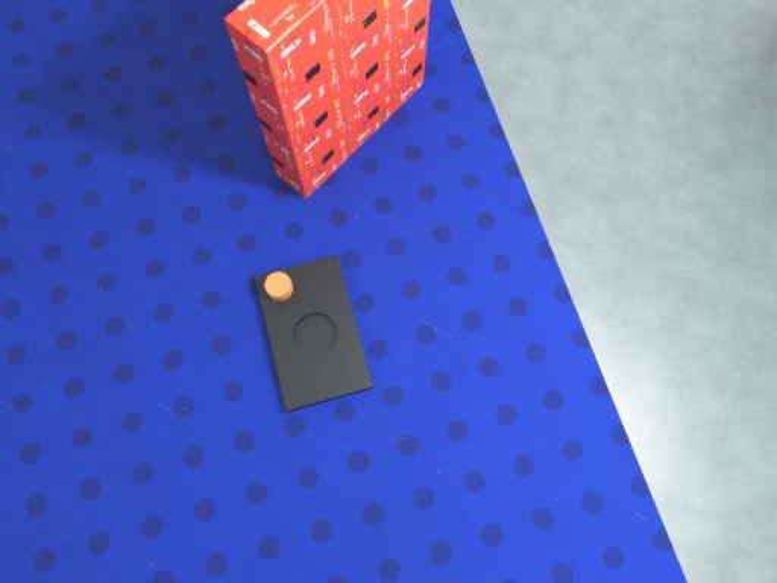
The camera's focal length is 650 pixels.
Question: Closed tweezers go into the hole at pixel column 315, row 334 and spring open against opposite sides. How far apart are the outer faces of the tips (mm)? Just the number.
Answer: 42

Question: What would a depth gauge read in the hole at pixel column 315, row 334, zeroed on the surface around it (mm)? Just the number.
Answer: 5

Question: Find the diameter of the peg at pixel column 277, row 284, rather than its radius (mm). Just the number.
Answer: 25

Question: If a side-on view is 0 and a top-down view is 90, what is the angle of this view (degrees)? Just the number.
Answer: 73

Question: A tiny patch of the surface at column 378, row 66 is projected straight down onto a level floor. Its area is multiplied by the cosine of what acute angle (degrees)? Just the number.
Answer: 90

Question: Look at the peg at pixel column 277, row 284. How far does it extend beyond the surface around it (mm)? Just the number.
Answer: 14

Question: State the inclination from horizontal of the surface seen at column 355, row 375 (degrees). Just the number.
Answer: 0

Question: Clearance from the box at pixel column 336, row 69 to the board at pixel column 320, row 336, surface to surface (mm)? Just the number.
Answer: 71

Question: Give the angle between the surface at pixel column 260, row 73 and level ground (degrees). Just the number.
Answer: 90

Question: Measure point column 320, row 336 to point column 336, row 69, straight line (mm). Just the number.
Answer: 244

